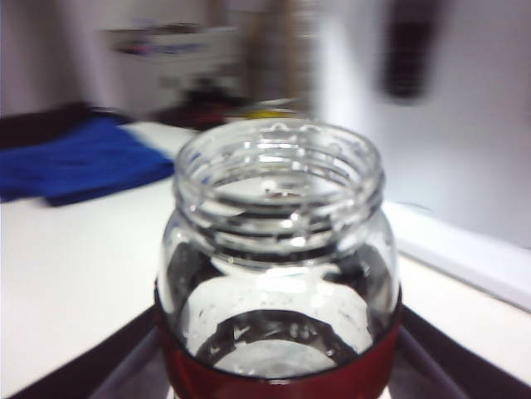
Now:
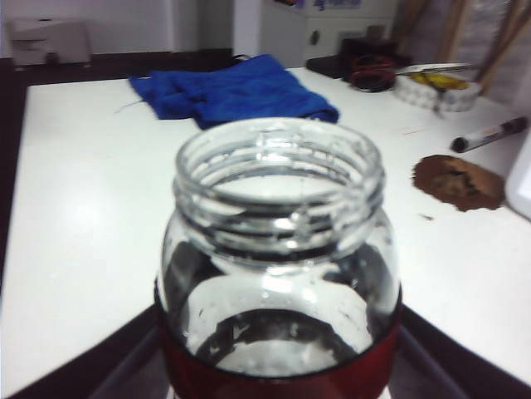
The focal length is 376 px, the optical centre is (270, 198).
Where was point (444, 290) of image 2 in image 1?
hidden
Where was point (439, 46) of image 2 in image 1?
[286, 74]
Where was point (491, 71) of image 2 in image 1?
hidden
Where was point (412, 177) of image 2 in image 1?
hidden
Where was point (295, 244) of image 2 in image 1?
moved
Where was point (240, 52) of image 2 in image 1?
[99, 105]
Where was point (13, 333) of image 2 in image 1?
out of view
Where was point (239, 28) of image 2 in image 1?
[93, 82]
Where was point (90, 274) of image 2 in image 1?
out of view
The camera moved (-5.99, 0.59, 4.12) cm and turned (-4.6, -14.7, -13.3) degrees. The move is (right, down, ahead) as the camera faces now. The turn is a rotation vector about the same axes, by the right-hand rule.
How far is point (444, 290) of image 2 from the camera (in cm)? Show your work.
In image 1: hidden, so can't triangulate
Depth by eye ~ 23.8 cm
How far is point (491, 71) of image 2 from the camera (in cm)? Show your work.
In image 1: hidden, so can't triangulate
Depth by eye ~ 221.4 cm
